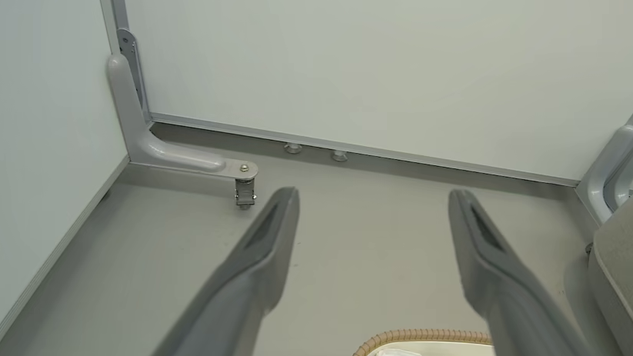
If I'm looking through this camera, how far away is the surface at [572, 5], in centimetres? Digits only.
56.0
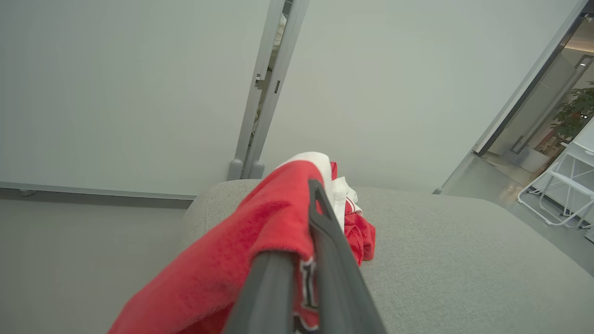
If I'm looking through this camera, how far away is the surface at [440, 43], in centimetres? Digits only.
64.7
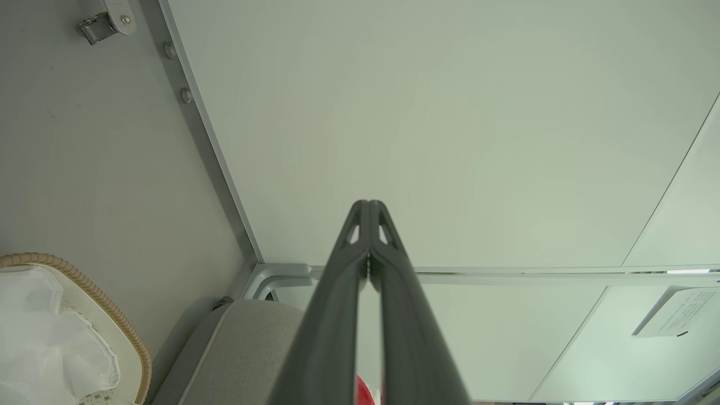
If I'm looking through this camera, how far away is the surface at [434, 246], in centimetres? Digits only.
80.8
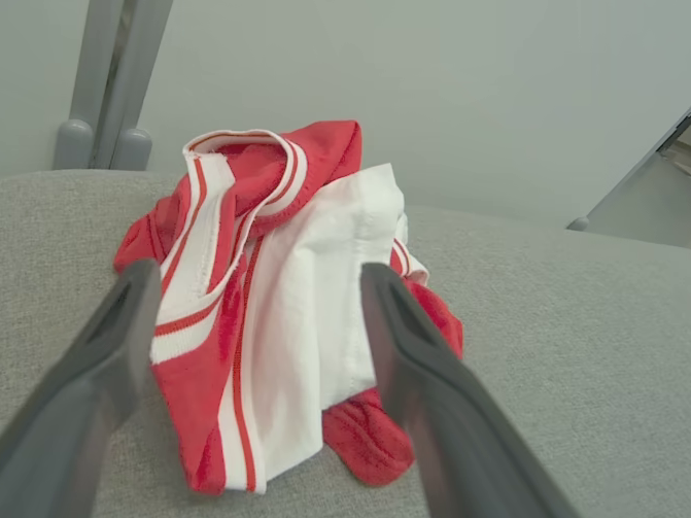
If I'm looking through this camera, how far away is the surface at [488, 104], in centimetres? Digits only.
75.3
